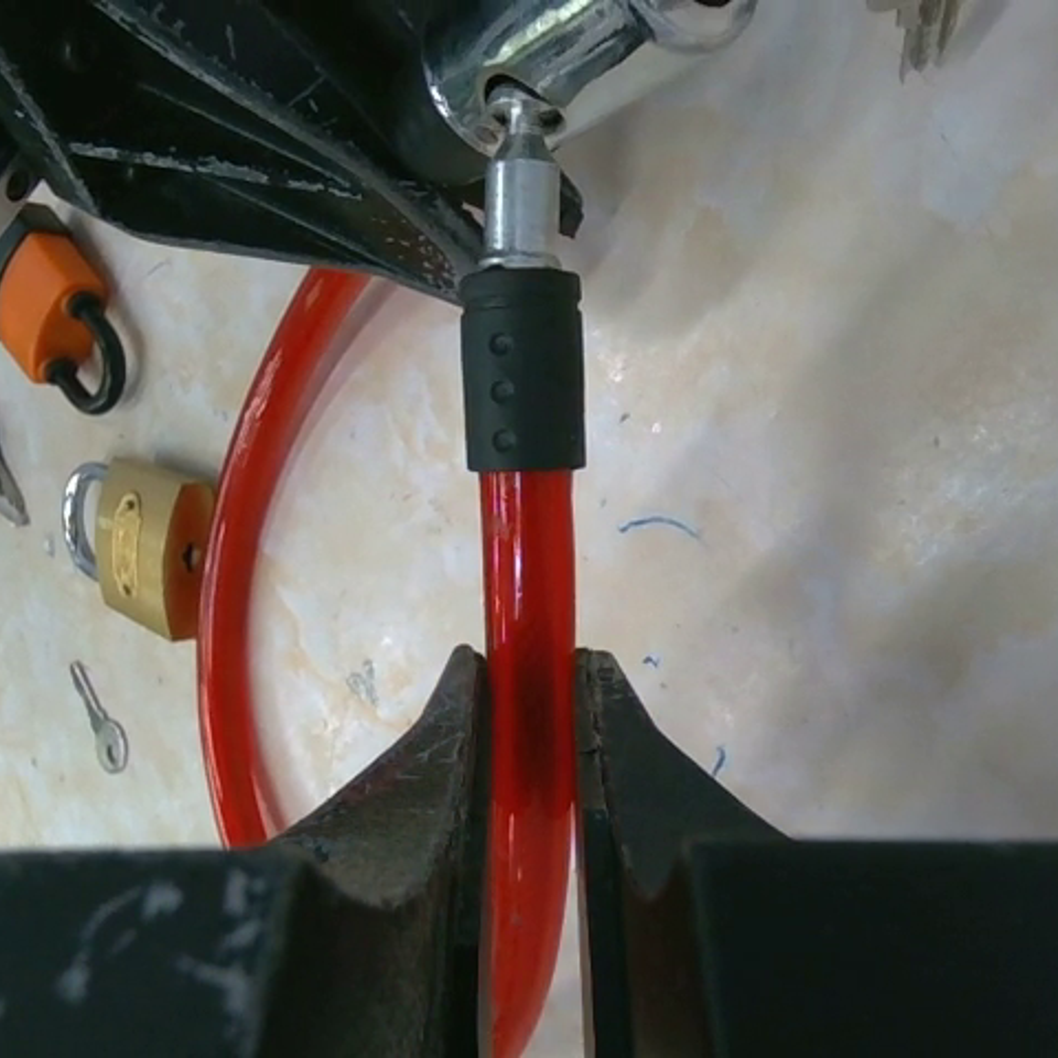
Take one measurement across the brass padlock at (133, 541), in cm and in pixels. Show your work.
True size ≈ 4.6 cm
Opposite edges: (124, 614), (143, 463)
Size in the image = sqrt((143 - 124)^2 + (614 - 463)^2) = 152 px
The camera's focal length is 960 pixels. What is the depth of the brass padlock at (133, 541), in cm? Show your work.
Distance = focal length * true size / size in the image = 960 * 4.6 / 152 = 29.1 cm
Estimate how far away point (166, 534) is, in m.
0.268
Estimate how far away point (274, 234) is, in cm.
17.3
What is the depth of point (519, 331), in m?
0.117
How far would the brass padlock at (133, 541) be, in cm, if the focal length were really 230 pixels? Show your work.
Distance = focal length * true size / size in the image = 230 * 4.6 / 152 = 7.0 cm
